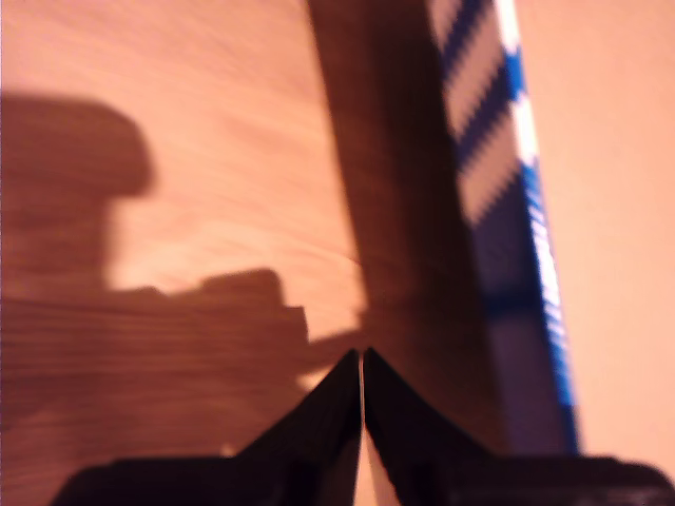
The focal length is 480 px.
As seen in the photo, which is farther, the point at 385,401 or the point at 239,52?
the point at 239,52

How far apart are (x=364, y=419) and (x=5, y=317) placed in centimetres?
9.4

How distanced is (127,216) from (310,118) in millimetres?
79

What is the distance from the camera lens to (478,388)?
25.1cm

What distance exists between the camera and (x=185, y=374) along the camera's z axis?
0.494 ft

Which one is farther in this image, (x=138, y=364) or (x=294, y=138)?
(x=294, y=138)

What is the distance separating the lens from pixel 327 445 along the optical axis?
0.083 m

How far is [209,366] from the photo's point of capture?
0.156m

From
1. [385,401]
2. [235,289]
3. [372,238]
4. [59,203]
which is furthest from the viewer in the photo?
[372,238]

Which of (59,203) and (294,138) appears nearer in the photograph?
(59,203)

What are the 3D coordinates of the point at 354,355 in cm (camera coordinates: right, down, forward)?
(0.1, 2.5, 12.6)

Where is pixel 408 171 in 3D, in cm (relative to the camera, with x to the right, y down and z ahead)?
(2.7, -4.2, 22.0)

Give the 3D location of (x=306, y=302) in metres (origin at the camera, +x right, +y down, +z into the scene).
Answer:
(-0.016, 0.015, 0.181)

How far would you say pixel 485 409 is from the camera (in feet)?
0.840

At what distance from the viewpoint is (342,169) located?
0.637 ft

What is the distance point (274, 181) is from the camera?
17.3 centimetres

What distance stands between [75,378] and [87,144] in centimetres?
6.5

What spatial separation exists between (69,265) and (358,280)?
105mm

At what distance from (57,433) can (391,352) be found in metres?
0.127

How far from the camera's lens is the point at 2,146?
0.399ft

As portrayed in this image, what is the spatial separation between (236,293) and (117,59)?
0.260 feet

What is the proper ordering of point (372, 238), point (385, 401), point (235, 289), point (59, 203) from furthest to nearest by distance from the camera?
point (372, 238), point (235, 289), point (59, 203), point (385, 401)

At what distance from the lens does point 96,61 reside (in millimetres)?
136
